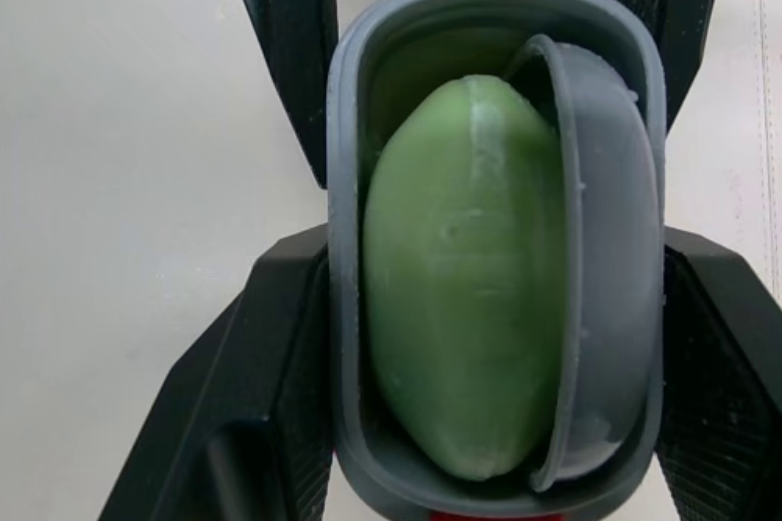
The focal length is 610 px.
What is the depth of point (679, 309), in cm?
7.1
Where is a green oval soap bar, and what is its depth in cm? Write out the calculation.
Pixel: (459, 289)
Edge pixels: (465, 77), (465, 478)
Size in the image = 478 - 77 = 401 px
True size ≈ 4.5 cm
Distance = focal length · true size / size in the image = 610 · 4.5 / 401 = 6.8 cm
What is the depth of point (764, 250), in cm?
21.0
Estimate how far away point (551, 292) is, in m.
0.063
